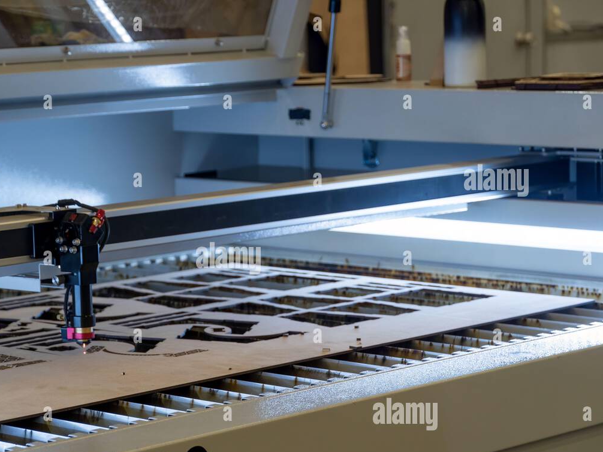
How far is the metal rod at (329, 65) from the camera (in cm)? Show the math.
Endpoints: (335, 0), (326, 129)
Physical size ≈ 32.0 cm
Size in the image = √((335 - 326)² + (129 - 0)²) = 129 px
Focal length ≈ 1200 px
Depth = focal length × physical size / size in the image = 1200 × 32.0 / 129 = 297.7 cm
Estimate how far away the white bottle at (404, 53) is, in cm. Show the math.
Endpoints: (403, 25), (403, 81)
Physical size ≈ 15.1 cm
Size in the image = 81 - 25 = 56 px
Depth = focal length × physical size / size in the image = 1200 × 15.1 / 56 = 323.6 cm
